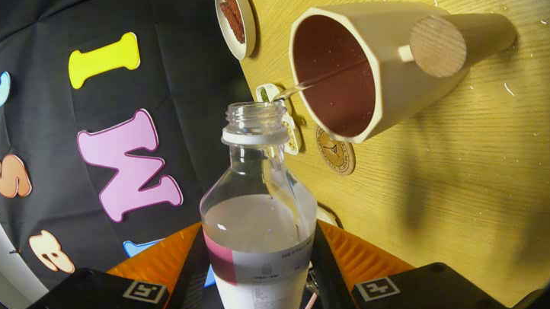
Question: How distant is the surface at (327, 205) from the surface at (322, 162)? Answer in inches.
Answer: 4.6

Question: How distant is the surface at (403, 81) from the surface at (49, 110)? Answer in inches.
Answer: 39.7

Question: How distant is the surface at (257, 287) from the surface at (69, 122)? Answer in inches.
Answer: 34.5

